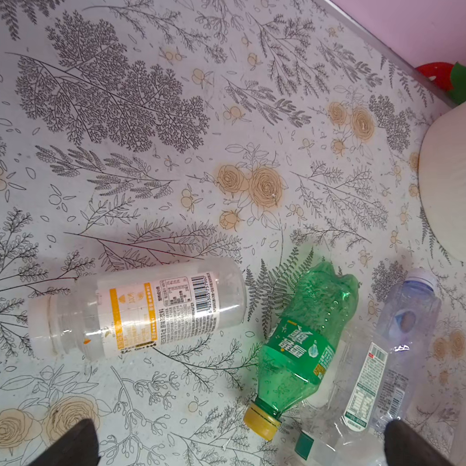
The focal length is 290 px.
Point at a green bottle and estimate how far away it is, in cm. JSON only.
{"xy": [297, 351], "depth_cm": 25.5}
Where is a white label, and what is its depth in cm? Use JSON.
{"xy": [359, 408], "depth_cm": 27.6}
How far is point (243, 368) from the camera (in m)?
0.294
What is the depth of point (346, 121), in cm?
37.0
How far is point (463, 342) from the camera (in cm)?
44.3
